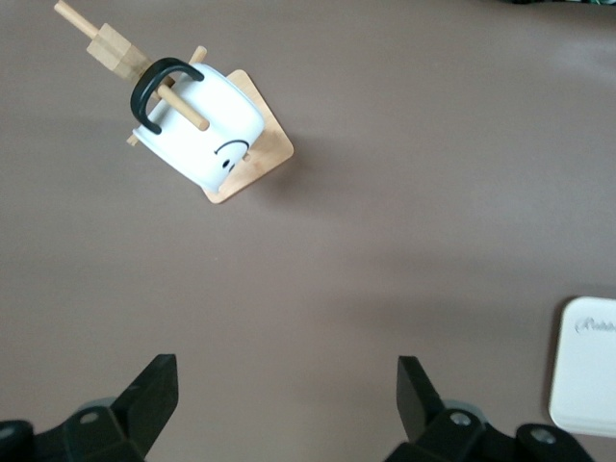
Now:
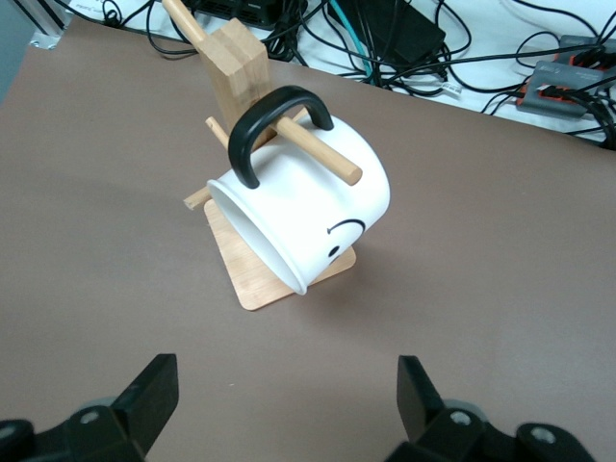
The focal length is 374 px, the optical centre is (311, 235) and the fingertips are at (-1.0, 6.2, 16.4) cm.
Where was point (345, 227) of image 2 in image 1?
[229, 147]
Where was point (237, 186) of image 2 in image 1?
[148, 134]
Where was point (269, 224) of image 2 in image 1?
[173, 157]
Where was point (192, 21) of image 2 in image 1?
[80, 19]
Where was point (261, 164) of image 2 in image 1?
[161, 114]
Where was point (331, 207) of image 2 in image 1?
[212, 136]
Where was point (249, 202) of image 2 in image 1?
[158, 145]
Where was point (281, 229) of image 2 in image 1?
[181, 159]
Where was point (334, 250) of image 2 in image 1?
[226, 163]
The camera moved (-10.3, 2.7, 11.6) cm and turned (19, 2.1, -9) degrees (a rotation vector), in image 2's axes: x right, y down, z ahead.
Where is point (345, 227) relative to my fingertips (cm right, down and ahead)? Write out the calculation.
Match in image 1: (229, 147)
Lens distortion: small
Without the rotation = (229, 147) rotated by (-19, -2.1, 9) degrees = (222, 259)
Disparity in x = 222 - 345 = -123 px
Pixels from centre = 222 - 311 = -89 px
Depth = (focal length * move right - pixels from centre * move ahead) / disparity = (374 * (-10.3) - (-89) * 11.6) / (-123) = (-3852.2 - (-1032.4)) / (-123) = -2819.8 / (-123) = 22.9 cm
Right of the camera = (x - centre x) * depth / focal length = (345 - 311) * 22.9 / 374 = 2.1 cm
Down from the camera = (y - centre y) * depth / focal length = (227 - 235) * 22.9 / 374 = -0.5 cm
Offset = (right, down, depth) - fingertips = (2.1, -0.5, 22.9) - (-1.0, 6.2, 16.4) = (3.1, -6.7, 6.5) cm
Would the fingertips close on that exact spot? no
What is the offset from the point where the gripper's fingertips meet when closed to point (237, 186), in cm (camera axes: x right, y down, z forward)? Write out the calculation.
Match in image 1: (148, 134)
Lens distortion: small
Without the rotation = (148, 134) rotated by (-19, -2.1, 9) degrees = (147, 235)
Disparity in x = 147 - 237 = -90 px
Pixels from centre = 147 - 311 = -164 px
Depth = (focal length * move right - pixels from centre * move ahead) / disparity = (374 * (-10.3) - (-164) * 11.6) / (-90) = (-3852.2 - (-1902.4)) / (-90) = -1949.8 / (-90) = 21.7 cm
Right of the camera = (x - centre x) * depth / focal length = (237 - 311) * 21.7 / 374 = -4.3 cm
Down from the camera = (y - centre y) * depth / focal length = (186 - 235) * 21.7 / 374 = -2.8 cm
Offset = (right, down, depth) - fingertips = (-4.3, -2.8, 21.7) - (-1.0, 6.2, 16.4) = (-3.3, -9.0, 5.3) cm
Would the fingertips close on that exact spot? no
